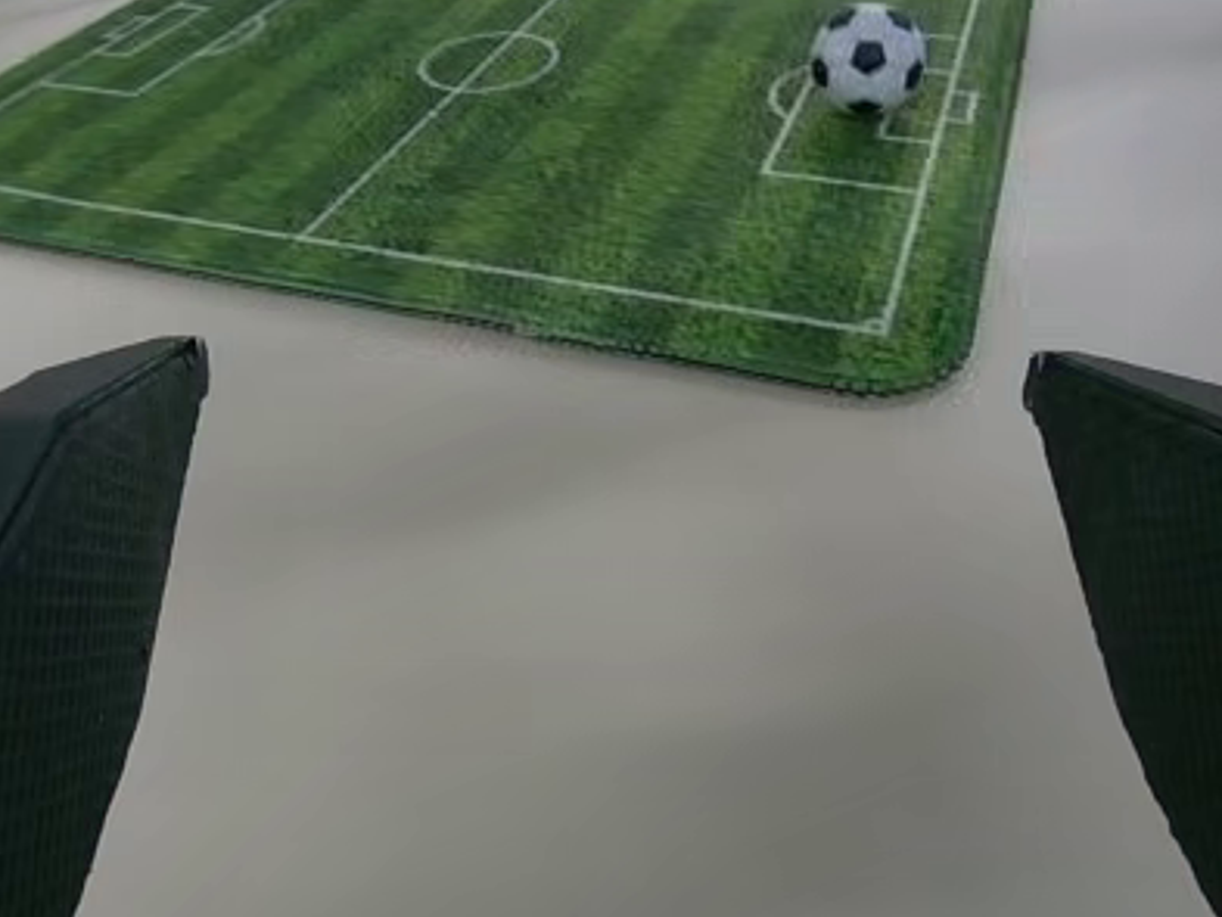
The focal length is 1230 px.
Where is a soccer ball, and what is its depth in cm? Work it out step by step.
Pixel: (865, 60)
Opposite edges: (813, 59), (925, 59)
Apparent size = 925 - 813 = 112 px
Actual size ≈ 2.2 cm
Depth = focal length × actual size / apparent size = 1230 × 2.2 / 112 = 24.2 cm
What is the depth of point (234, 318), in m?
0.210
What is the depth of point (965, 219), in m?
0.218
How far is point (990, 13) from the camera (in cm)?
30.1
